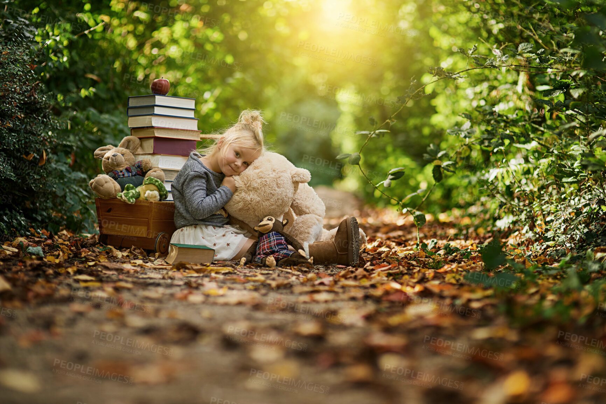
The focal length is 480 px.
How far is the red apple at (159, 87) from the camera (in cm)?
419.5
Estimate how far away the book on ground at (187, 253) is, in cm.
341.0
